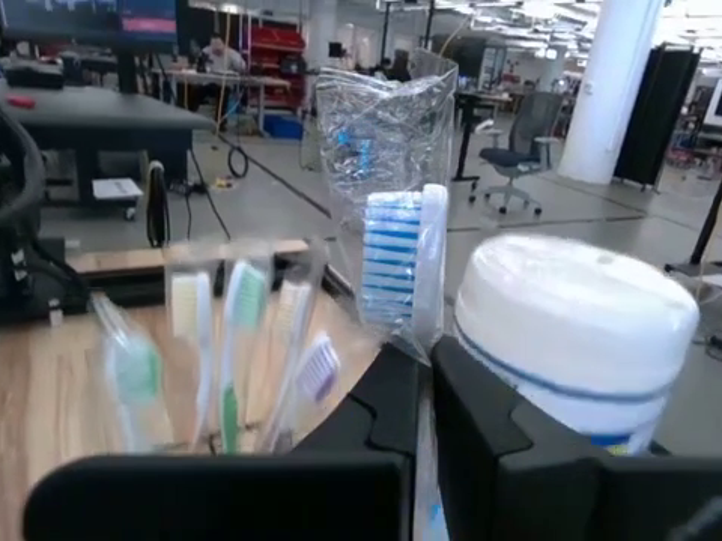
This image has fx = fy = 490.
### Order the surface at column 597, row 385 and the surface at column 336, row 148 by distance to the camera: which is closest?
When the surface at column 597, row 385 and the surface at column 336, row 148 are compared by distance to the camera, the closer is the surface at column 336, row 148.

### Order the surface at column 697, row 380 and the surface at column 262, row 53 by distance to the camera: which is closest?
When the surface at column 697, row 380 and the surface at column 262, row 53 are compared by distance to the camera, the closer is the surface at column 697, row 380.

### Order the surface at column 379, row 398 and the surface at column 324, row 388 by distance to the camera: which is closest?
When the surface at column 379, row 398 and the surface at column 324, row 388 are compared by distance to the camera, the closer is the surface at column 379, row 398.

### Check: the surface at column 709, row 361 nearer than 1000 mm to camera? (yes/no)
no

